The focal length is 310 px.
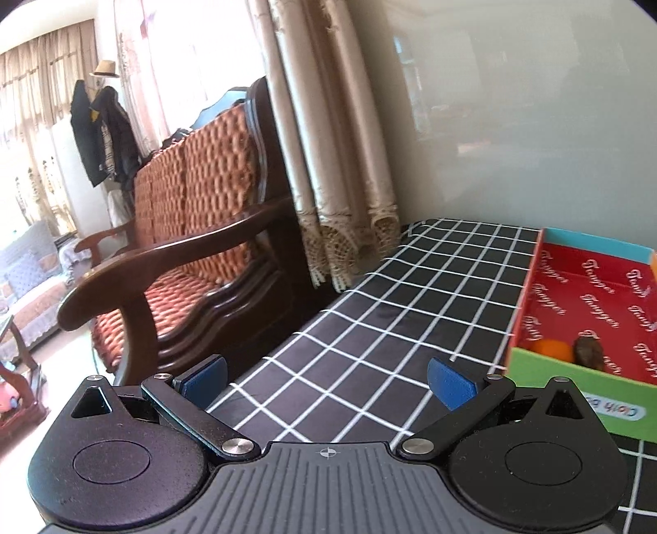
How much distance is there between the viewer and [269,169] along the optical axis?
67.8 centimetres

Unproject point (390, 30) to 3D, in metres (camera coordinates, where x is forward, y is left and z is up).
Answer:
(0.450, -0.125, 0.507)

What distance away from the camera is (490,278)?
348 mm

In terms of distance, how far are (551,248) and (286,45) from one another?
1.834 ft

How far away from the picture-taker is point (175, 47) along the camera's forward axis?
1078 mm

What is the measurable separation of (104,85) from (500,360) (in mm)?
2557

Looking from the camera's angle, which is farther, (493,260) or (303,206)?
(303,206)

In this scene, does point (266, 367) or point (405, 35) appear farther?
point (405, 35)

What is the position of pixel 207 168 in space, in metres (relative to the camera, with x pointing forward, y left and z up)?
(0.841, 0.366, 0.350)

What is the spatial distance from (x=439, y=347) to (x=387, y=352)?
0.049 meters

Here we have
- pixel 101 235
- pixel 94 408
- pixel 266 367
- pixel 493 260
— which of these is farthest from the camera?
pixel 101 235

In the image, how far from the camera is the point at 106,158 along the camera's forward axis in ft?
4.848

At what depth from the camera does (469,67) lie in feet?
1.319

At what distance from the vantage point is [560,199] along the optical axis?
40.4cm

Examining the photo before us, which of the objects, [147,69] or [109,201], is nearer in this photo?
[147,69]

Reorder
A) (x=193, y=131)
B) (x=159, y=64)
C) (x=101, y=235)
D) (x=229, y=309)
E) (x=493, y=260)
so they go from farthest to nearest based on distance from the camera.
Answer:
(x=101, y=235)
(x=159, y=64)
(x=193, y=131)
(x=229, y=309)
(x=493, y=260)

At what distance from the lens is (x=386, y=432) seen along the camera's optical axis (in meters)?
0.206

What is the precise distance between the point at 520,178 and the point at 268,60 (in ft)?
1.733

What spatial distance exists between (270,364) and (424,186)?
1.569 ft

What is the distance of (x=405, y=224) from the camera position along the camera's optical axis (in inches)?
26.14

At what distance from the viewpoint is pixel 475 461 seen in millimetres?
52

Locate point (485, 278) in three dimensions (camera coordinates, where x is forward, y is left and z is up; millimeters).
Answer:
(350, -198, 6)

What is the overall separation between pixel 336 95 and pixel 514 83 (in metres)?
0.340
